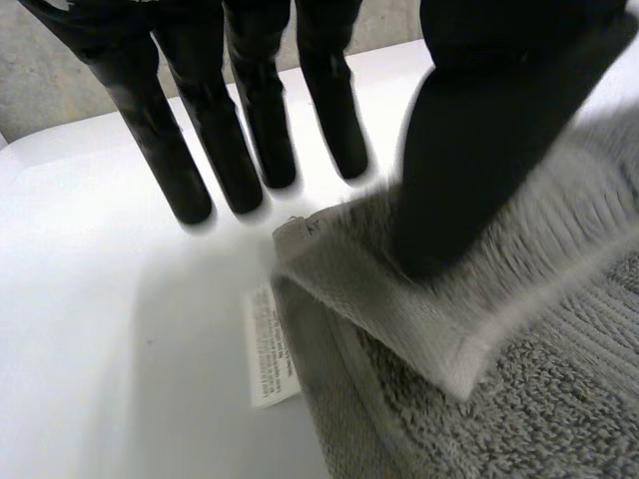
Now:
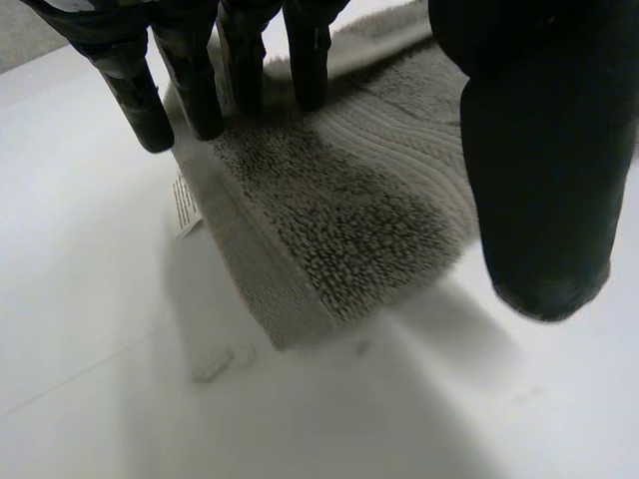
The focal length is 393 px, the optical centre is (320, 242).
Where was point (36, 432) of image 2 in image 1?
out of view
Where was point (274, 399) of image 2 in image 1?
out of view
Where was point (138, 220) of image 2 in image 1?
[197, 355]
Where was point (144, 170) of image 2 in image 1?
[216, 273]
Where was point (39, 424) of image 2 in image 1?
out of view
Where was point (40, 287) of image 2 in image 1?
[38, 435]
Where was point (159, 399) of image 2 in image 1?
out of view
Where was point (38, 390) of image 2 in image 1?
out of view
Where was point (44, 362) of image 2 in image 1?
out of view
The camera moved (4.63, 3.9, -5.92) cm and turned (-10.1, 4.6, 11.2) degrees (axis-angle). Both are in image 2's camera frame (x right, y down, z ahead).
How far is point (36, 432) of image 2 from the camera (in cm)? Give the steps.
Same point in image 1: out of view, so can't triangulate
Depth ≈ 14.5 cm
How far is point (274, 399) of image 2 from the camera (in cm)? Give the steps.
Same point in image 1: out of view, so can't triangulate
Depth ≈ 13.0 cm
